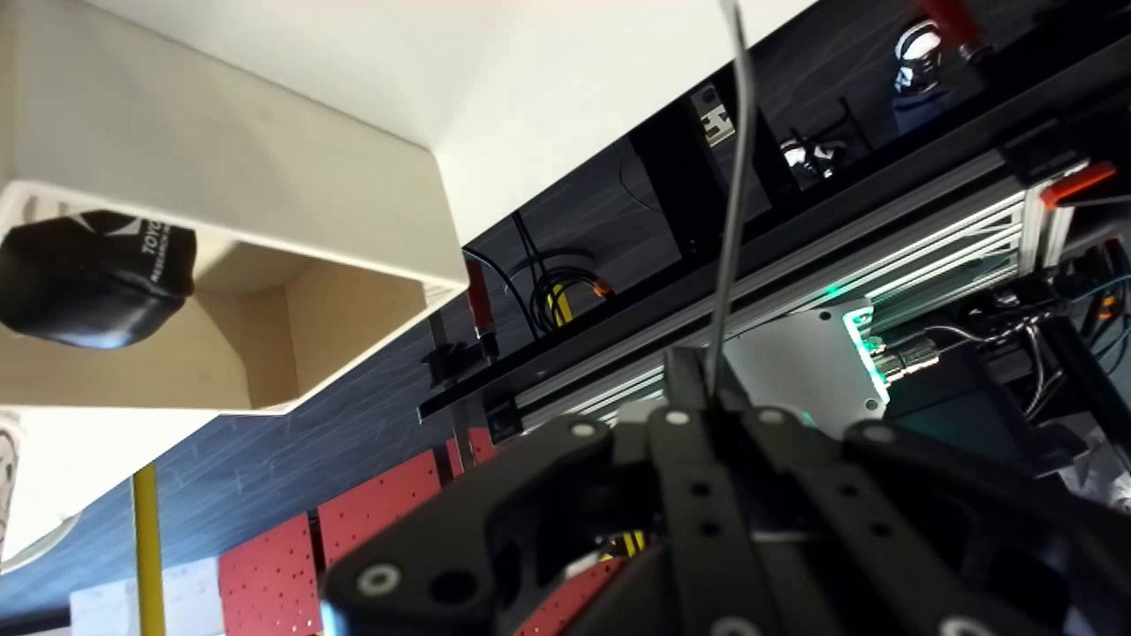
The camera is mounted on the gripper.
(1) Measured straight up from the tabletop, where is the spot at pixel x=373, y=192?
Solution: 32 millimetres
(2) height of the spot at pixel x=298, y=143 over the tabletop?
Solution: 22 millimetres
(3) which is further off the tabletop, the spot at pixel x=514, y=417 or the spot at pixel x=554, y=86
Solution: the spot at pixel x=514, y=417
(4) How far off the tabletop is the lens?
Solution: 167 millimetres
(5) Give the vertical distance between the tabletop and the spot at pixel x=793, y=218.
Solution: 0 millimetres
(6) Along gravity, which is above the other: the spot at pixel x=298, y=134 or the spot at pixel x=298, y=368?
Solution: the spot at pixel x=298, y=368
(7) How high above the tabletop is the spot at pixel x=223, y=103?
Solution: 17 millimetres
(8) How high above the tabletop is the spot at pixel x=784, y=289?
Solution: 24 millimetres
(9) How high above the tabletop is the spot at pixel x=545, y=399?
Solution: 19 millimetres
